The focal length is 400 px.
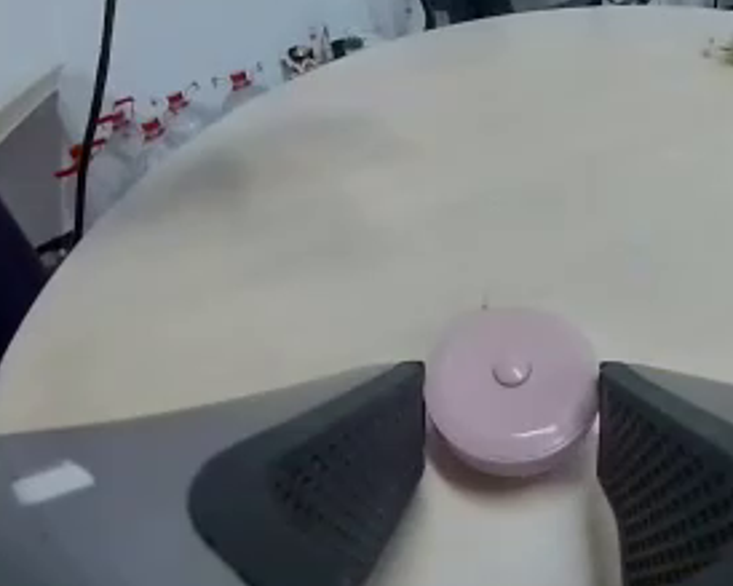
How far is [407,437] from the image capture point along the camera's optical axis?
0.124m

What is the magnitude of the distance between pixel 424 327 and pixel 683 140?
0.663 feet

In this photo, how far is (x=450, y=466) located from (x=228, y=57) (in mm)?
1746

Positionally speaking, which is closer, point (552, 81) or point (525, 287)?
point (525, 287)

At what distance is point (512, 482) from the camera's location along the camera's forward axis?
0.430 feet

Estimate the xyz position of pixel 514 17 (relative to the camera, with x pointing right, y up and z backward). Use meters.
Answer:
(0.200, 0.407, -0.481)

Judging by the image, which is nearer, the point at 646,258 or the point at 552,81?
the point at 646,258

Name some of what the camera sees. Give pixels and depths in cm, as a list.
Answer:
- pink tape measure (512,392): 11.8 cm

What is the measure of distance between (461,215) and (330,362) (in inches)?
3.73

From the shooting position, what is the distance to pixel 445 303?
0.166 metres

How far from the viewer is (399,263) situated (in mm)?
189

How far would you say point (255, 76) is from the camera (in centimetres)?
148.6

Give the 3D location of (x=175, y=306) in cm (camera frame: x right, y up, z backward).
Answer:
(-9.4, -0.9, -21.2)

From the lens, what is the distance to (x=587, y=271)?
153mm

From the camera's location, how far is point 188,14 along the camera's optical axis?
135.0cm

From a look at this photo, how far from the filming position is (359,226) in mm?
216

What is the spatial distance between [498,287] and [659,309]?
0.215 ft

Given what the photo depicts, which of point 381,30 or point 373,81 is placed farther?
point 381,30
